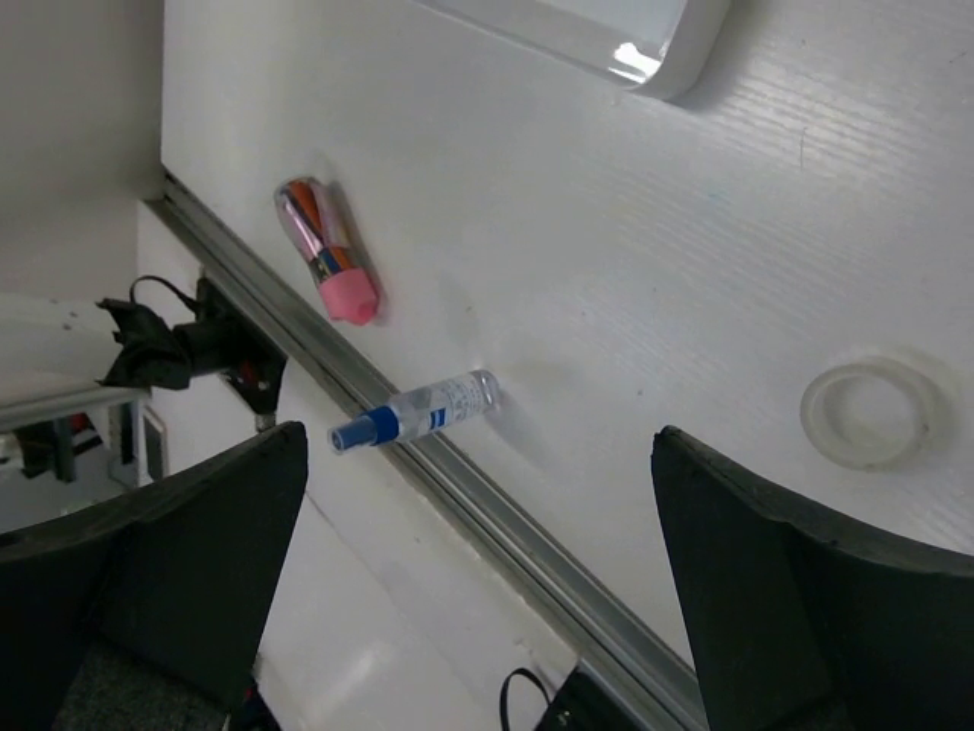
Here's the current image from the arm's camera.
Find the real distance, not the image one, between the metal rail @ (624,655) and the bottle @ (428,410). around 21.9 centimetres
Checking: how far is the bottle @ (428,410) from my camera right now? around 39.1 centimetres
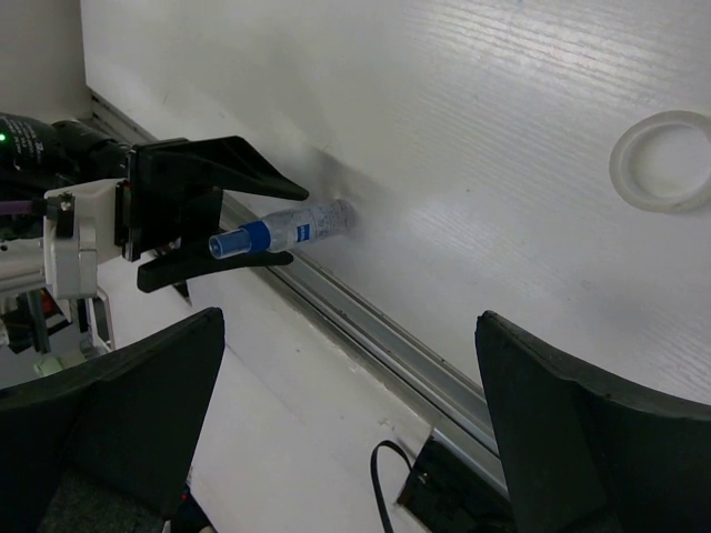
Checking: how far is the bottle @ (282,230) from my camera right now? around 33.5 centimetres
